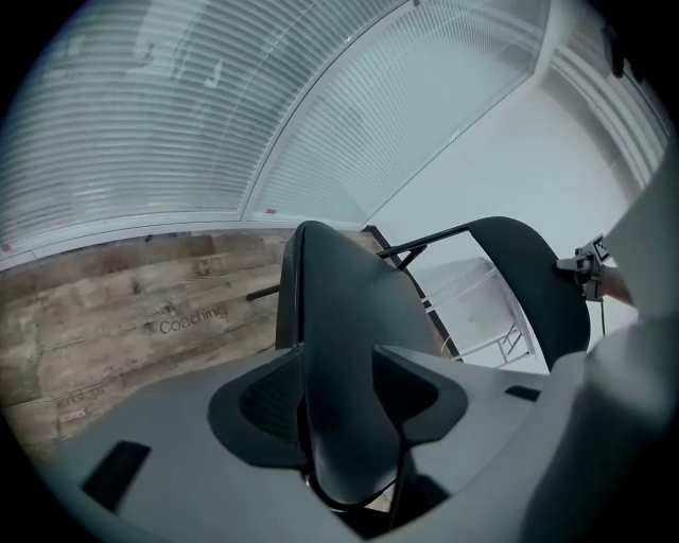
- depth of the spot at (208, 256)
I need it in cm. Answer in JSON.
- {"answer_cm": 50.7}
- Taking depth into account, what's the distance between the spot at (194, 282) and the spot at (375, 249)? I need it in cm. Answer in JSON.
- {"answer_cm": 149.4}
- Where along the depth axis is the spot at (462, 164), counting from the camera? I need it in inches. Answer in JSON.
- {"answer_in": 41.1}
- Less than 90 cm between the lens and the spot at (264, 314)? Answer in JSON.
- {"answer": true}
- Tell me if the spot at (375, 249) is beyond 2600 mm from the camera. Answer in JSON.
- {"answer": false}
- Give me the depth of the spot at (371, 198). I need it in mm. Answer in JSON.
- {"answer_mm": 1194}
